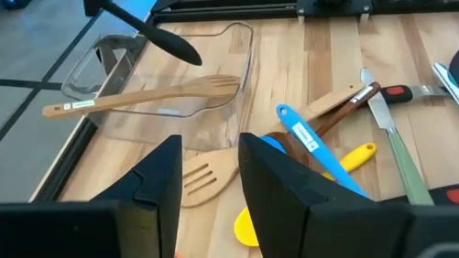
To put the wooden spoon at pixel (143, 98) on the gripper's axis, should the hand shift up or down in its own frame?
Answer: down
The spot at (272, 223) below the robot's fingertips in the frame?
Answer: yes
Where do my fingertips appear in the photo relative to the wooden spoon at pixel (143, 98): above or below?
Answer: below
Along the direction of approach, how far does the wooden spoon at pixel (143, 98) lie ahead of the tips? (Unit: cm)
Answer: 29.0 centimetres
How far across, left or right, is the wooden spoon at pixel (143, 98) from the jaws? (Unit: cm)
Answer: left 7.0 centimetres
